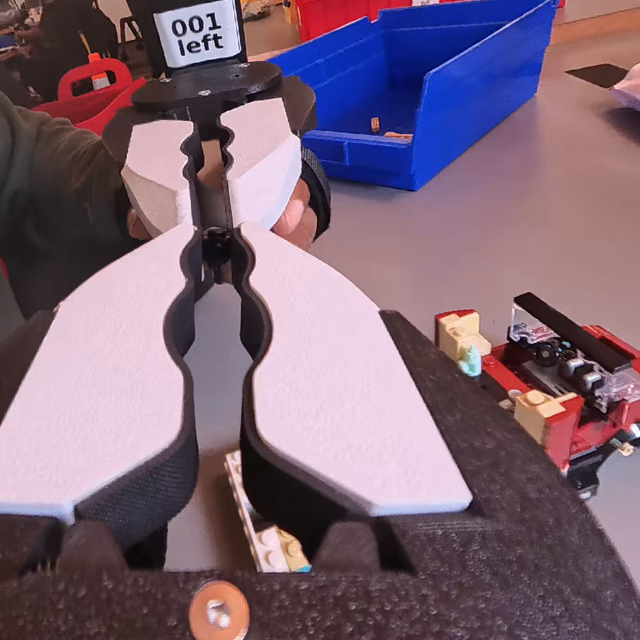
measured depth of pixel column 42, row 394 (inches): 2.9
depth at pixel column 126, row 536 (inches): 2.8
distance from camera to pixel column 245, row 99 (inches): 8.3
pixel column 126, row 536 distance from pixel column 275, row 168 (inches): 4.8
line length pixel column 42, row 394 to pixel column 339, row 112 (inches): 24.6
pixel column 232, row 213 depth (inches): 5.8
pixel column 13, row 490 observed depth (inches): 2.4
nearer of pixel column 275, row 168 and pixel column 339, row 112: pixel column 275, row 168
